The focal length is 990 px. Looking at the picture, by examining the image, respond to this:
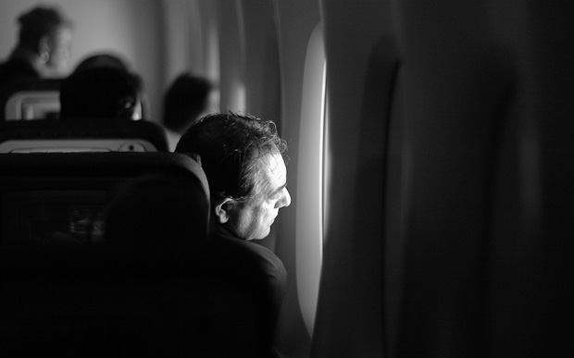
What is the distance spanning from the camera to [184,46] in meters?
11.8

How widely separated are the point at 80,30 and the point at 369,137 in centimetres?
1082

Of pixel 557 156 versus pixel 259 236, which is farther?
pixel 259 236

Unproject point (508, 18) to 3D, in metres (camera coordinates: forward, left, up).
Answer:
(1.71, -0.38, 0.28)

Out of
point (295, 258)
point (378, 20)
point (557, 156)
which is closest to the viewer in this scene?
point (557, 156)

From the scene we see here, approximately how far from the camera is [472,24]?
187cm

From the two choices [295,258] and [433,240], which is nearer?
[433,240]

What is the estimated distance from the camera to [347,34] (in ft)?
8.86

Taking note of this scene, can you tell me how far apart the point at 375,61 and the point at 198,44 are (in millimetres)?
7977

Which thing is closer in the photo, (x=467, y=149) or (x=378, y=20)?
(x=467, y=149)

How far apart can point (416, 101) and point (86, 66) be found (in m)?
2.21

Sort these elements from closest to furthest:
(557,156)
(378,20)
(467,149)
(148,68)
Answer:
(557,156) < (467,149) < (378,20) < (148,68)

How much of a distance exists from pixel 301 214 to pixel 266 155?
1.28m

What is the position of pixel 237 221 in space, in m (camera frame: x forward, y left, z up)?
(2.46, 0.12, -0.11)

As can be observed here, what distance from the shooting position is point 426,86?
2.08 meters

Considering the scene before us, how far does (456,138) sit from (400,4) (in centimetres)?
38

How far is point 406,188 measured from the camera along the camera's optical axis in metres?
2.19

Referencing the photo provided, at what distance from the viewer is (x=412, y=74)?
2.16 m

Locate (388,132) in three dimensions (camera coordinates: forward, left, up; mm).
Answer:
(2667, -274, 125)

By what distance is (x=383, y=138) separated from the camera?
2.67 metres

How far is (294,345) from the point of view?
12.0 ft

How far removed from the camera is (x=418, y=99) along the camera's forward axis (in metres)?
2.13

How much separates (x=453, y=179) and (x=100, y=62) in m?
2.53
